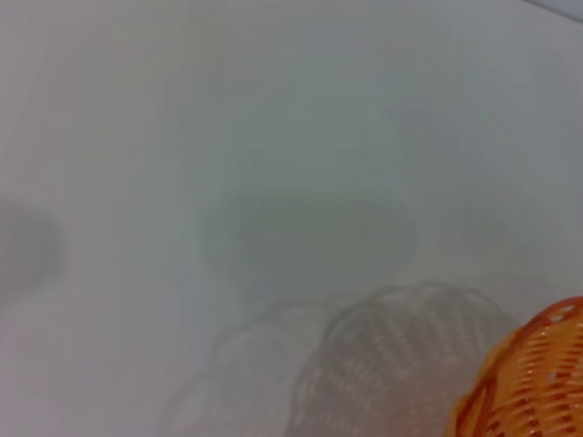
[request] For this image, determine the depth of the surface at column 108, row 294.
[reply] The z-distance from the camera to the surface at column 108, row 294 is 204 mm.
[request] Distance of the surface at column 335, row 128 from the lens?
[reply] Looking through the camera, the surface at column 335, row 128 is about 301 mm away.
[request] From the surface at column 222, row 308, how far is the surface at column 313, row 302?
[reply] The distance of the surface at column 222, row 308 from the surface at column 313, row 302 is about 45 mm.
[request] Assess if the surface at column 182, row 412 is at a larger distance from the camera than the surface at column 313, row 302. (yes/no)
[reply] No.
